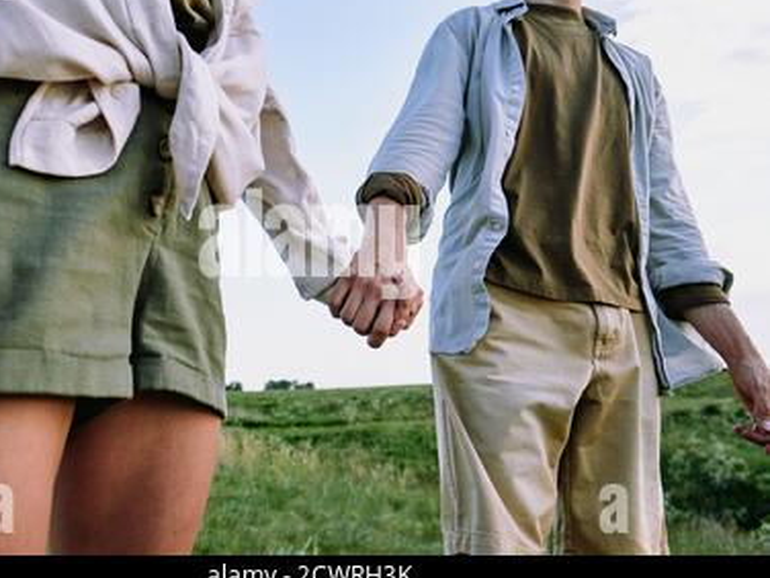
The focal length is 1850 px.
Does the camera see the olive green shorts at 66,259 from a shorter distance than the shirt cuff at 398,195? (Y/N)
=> Y
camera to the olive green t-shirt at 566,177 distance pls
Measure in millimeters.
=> I'd estimate 3592 mm.
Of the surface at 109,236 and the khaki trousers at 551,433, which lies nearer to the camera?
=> The closer one is the surface at 109,236.
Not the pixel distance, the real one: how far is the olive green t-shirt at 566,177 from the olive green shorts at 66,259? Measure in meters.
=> roughly 1.445 m
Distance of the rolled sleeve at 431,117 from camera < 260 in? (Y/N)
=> Y
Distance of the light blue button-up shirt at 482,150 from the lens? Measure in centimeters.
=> About 362.6 cm from the camera.
